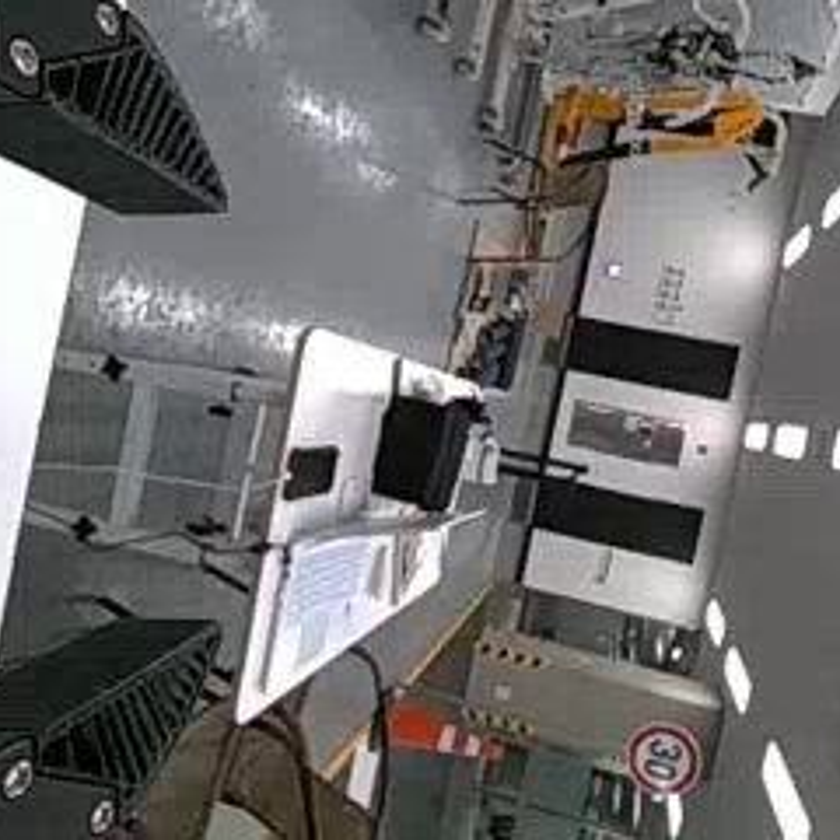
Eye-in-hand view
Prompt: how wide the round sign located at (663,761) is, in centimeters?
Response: The physical width of the round sign located at (663,761) comes out to 44.2 cm.

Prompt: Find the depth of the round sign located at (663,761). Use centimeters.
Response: The z-distance from the camera to the round sign located at (663,761) is 456.8 cm.

